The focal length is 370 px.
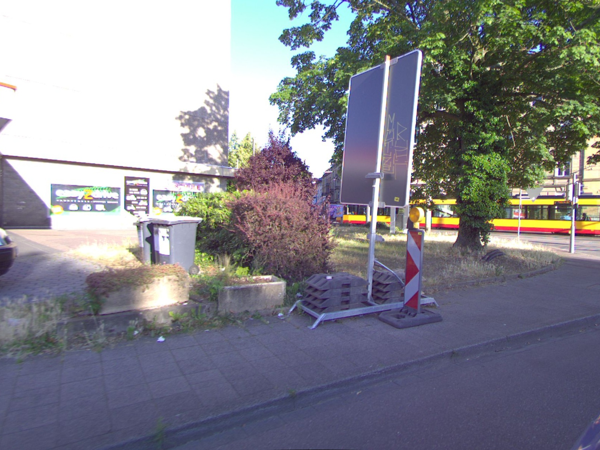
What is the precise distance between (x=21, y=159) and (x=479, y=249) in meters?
21.4

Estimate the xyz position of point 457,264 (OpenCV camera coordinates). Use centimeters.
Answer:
(363, 89, 842)

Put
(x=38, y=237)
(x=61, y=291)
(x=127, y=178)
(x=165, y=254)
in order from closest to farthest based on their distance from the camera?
(x=61, y=291) → (x=165, y=254) → (x=38, y=237) → (x=127, y=178)

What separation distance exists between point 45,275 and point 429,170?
14959 mm

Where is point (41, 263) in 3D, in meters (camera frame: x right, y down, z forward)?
(-5.33, 0.75, 7.95)

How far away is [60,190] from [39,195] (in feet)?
3.11

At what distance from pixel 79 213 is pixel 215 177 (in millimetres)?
8705

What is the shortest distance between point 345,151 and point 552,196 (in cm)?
3229

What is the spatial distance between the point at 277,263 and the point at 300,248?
1.53 feet

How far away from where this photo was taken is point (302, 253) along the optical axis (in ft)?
21.7

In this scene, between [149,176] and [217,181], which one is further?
[217,181]

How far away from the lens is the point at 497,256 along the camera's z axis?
9.74 meters

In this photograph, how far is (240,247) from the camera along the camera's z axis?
7.04 metres

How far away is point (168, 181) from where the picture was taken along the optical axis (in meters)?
24.5

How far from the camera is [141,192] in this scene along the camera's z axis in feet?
76.2

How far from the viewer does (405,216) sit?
920 inches

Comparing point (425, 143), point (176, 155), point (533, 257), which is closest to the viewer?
point (533, 257)

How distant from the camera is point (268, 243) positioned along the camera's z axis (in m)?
6.43

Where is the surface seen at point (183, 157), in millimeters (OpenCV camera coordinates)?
(-7683, -4334, 25018)

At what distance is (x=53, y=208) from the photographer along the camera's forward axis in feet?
66.7

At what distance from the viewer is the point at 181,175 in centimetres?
2500

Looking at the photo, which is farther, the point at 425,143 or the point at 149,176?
the point at 149,176

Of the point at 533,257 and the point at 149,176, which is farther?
the point at 149,176
